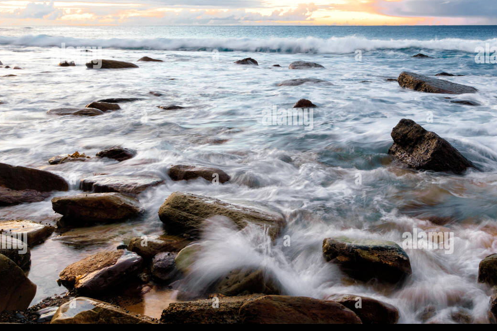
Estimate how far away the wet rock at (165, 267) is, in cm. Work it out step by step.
Edge pixels: (163, 252), (163, 282)
Physical size ≈ 24.5 cm
Size in pixels = 282 − 252 = 30 px
Focal length ≈ 410 px
Depth = focal length × physical size ÷ size in pixels = 410 × 24.5 ÷ 30 = 334.8 cm
